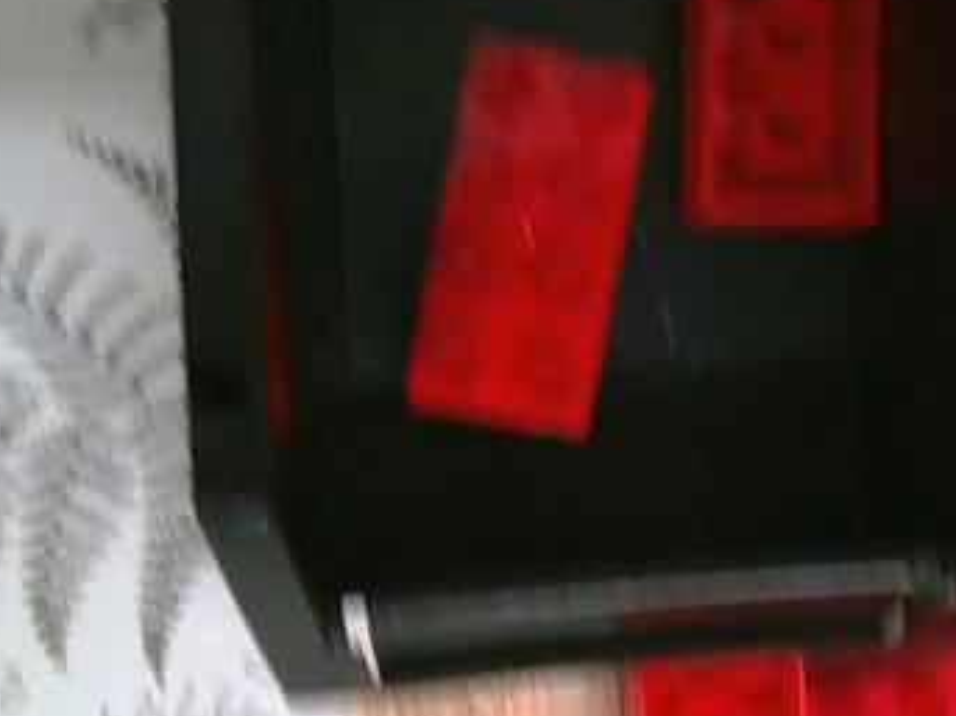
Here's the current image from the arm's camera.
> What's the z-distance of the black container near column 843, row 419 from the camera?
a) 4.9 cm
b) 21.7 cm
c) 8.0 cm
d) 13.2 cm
b)
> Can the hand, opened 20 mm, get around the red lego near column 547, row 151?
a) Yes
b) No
b)
